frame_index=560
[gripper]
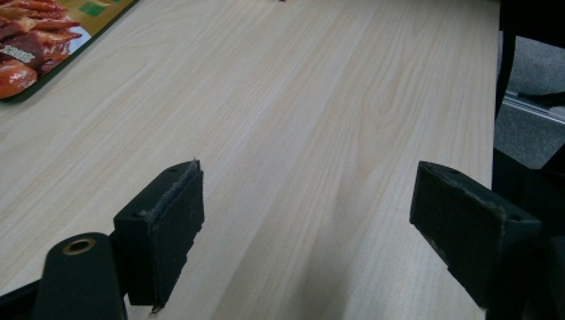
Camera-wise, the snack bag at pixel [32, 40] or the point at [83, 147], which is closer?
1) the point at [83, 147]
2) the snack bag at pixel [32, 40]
1

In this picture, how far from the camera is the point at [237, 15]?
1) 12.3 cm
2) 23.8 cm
2

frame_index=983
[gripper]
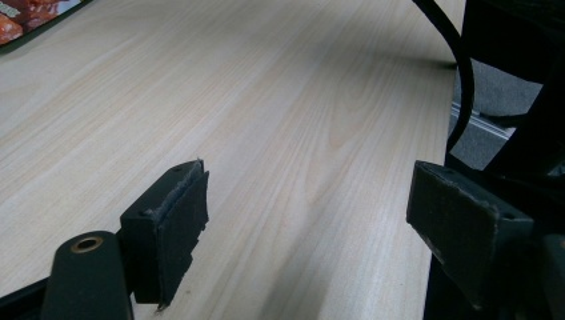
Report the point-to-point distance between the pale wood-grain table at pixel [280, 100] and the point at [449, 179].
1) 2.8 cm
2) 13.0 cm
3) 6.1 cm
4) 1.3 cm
2

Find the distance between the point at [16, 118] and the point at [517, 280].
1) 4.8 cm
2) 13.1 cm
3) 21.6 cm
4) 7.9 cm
3

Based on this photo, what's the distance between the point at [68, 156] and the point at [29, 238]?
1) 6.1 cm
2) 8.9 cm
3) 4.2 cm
3

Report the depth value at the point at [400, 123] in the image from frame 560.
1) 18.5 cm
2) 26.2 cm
1

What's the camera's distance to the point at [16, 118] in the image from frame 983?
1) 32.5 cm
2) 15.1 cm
2

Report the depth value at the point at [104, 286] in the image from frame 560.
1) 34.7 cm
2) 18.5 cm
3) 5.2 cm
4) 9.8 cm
3

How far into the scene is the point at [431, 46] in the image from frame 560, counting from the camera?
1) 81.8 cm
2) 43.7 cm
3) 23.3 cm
3

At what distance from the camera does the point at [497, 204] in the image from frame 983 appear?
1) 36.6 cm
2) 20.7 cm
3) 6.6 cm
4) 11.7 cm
3

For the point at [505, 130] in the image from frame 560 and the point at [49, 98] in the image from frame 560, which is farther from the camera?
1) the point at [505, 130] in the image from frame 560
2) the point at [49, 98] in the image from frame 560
1

